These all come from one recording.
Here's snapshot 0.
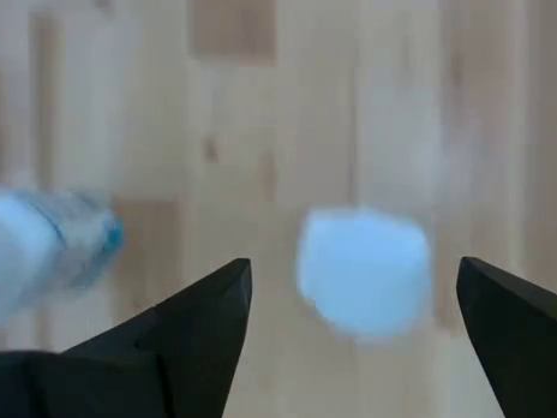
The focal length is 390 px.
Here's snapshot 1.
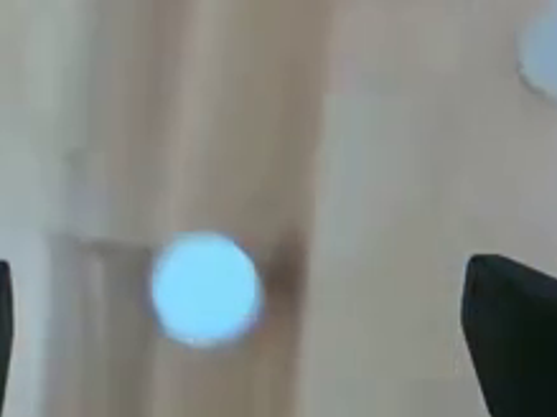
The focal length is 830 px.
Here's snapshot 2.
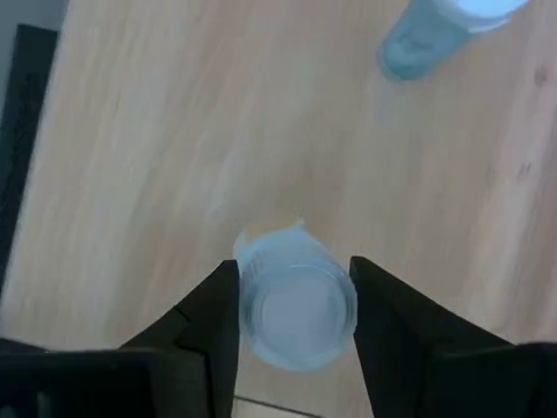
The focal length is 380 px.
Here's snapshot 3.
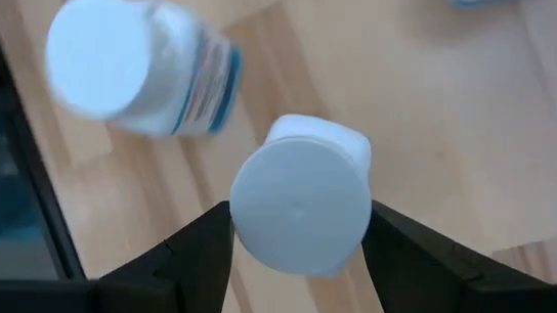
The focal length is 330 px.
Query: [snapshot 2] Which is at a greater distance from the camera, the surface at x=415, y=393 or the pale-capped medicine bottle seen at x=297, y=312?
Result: pale-capped medicine bottle seen at x=297, y=312
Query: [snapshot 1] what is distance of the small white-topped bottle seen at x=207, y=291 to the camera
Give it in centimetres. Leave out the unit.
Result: 20.2
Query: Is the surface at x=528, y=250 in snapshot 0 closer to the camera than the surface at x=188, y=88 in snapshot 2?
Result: no
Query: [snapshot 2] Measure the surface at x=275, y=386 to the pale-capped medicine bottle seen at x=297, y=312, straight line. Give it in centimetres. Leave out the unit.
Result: 8.5
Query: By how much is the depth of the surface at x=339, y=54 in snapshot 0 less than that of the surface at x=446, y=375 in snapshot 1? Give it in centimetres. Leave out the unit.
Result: 6.4
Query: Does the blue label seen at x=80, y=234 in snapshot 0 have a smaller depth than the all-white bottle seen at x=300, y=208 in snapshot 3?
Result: no
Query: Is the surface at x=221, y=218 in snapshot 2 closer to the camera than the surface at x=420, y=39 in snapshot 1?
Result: yes
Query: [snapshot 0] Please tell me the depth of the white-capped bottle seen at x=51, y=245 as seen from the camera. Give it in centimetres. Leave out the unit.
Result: 16.8
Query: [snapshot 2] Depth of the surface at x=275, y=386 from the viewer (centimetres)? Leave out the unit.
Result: 16.3
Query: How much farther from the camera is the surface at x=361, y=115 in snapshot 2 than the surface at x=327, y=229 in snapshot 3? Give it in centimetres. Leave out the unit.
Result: 7.4
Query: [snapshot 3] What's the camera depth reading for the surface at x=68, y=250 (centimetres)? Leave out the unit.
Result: 21.4
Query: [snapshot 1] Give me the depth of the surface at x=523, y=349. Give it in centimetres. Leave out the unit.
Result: 9.8
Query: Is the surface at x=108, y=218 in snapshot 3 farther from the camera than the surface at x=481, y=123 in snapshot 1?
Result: no
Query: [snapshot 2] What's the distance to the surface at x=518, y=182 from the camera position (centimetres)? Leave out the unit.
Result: 31.8
